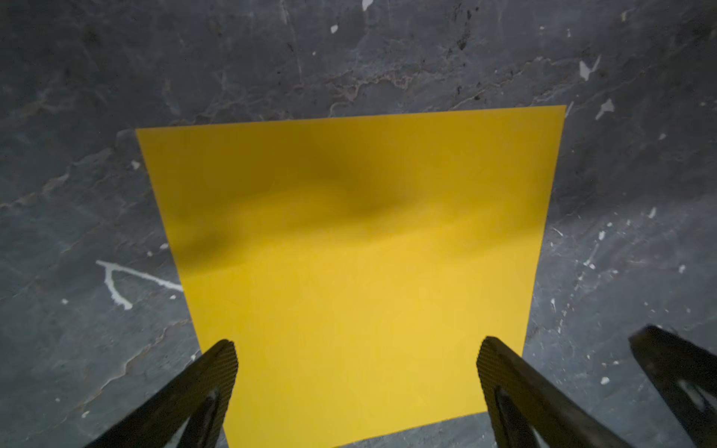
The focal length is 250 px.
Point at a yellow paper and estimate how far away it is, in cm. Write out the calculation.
Pixel: (354, 235)
Endpoints: (185, 291), (534, 271)
Size in pixels = √((534 − 185)² + (291 − 271)²) = 350 px
Actual size ≈ 19.5 cm
Distance = focal length × actual size / size in pixels = 250 × 19.5 / 350 = 13.9 cm
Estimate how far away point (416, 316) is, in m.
0.149
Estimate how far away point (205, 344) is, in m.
0.131
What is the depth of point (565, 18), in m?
0.114
